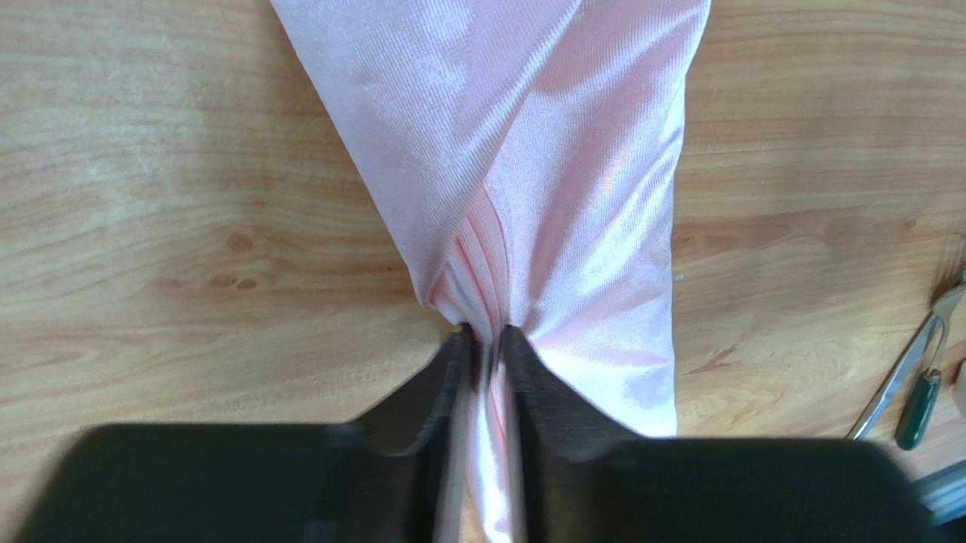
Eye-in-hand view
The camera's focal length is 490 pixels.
To tap the green handle at (910, 431) on the edge nearest to the gripper, which edge should the gripper aim for, right or left as seen by the camera? left
Turned upside down by a half turn, would the image show the green handle at (910, 431) in its left half? yes
